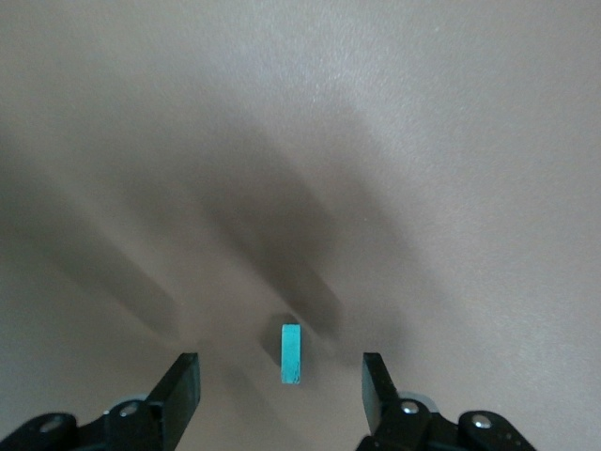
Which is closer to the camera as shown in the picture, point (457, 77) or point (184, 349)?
point (457, 77)

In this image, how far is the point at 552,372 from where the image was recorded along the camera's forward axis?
17.4cm

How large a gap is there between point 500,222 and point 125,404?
156mm

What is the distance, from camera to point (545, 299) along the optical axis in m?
0.16

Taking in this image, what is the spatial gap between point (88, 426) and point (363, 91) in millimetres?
147

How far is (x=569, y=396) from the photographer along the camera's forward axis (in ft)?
0.58

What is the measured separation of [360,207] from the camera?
15.3 cm

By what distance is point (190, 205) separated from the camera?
152 mm

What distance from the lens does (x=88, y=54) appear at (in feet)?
0.45

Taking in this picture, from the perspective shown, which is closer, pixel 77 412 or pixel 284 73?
pixel 284 73

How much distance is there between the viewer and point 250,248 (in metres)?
0.16

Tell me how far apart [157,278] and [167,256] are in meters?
0.01

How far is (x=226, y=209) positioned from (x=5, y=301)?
0.366 ft

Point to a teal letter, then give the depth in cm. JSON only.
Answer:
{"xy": [292, 353], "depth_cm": 16.0}

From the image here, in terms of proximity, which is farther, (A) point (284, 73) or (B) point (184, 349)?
(B) point (184, 349)

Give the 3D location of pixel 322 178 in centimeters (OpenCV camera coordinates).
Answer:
(0.8, -2.1, 14.9)

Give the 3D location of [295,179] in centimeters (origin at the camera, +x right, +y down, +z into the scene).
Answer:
(-0.3, -2.0, 15.0)

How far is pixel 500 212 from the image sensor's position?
0.15 m
